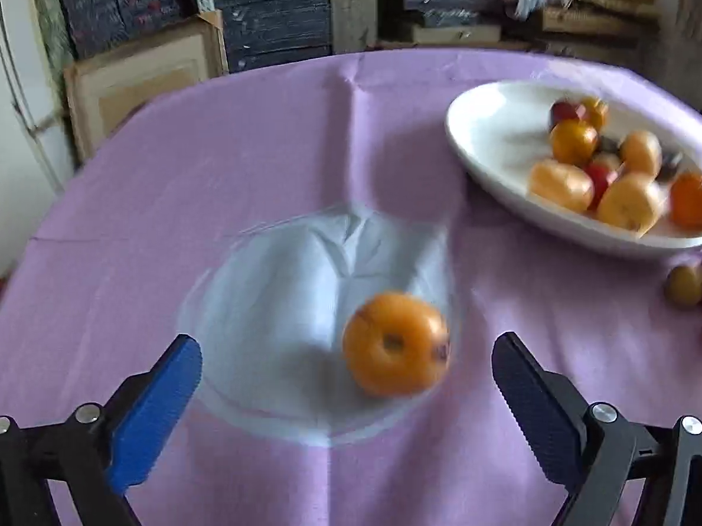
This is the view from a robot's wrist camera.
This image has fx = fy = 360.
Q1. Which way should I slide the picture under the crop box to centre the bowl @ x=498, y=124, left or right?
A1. left

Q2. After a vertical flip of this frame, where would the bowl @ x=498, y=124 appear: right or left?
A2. right

